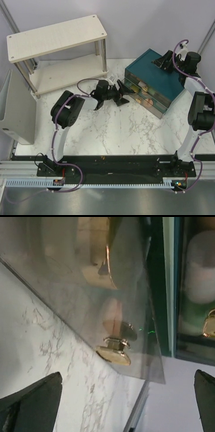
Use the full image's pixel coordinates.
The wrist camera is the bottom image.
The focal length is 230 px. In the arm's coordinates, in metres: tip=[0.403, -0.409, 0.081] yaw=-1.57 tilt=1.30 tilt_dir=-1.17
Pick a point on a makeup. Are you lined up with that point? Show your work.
Makeup: pixel (208, 261)
Where the gripper would land if it went straight down: (37, 360)
Offset right in the picture ≈ 0.037 m
Offset up in the picture ≈ 0.067 m
Picture right, in the arm's axes = (cos(yaw), sin(yaw)) = (cos(-1.57), sin(-1.57)) = (0.001, -1.000)
Picture up, in the arm's axes = (-sin(yaw), cos(yaw)) = (1.000, 0.001)
Move = offset right · picture right + offset up · picture up = 0.037 · (0.001, -1.000) + 0.067 · (1.000, 0.001) = (0.067, -0.037) m
Goal = tip + move = (0.403, -0.409) + (0.067, -0.037) = (0.470, -0.446) m
Length of the move = √(0.067² + (-0.037)²) = 0.077 m
Lined up (within 0.02 m)? 0.077 ≥ 0.02, so no
